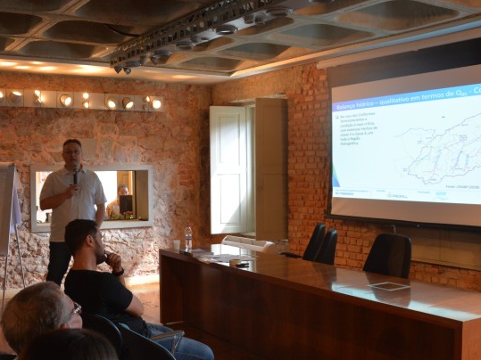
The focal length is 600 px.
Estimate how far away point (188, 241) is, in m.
5.89
